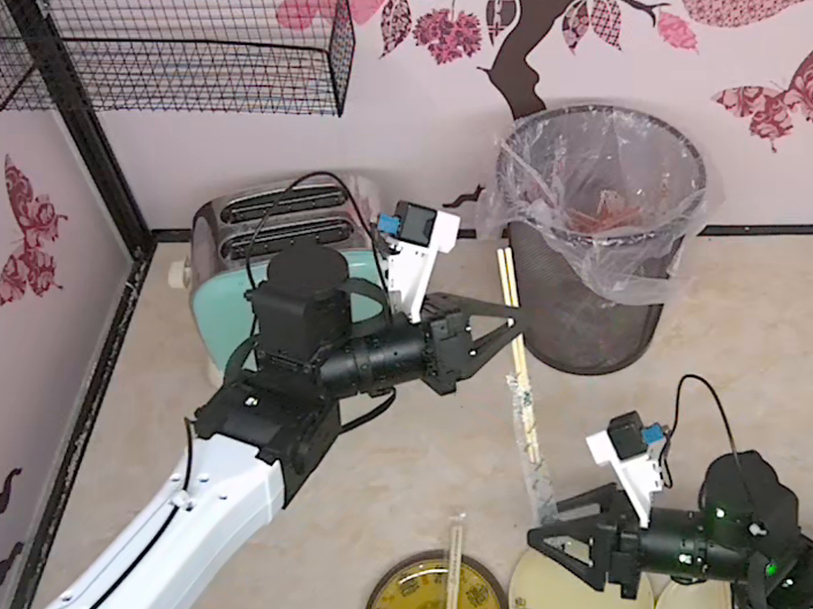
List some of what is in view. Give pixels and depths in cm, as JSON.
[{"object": "wrapped chopsticks on green plate", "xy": [454, 573], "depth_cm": 88.4}, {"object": "clear plastic bin liner", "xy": [618, 192], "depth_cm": 107.0}, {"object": "dark green yellow plate", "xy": [406, 608], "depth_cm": 88.3}, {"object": "black mesh trash bin", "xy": [600, 203], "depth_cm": 109.4}]
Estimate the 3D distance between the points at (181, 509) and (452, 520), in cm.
46.0
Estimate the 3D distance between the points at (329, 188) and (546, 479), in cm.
47.2
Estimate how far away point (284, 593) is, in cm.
90.2
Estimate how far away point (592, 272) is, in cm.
88.9
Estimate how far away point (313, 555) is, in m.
0.928
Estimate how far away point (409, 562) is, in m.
0.903
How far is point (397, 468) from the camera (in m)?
0.980
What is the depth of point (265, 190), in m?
1.005
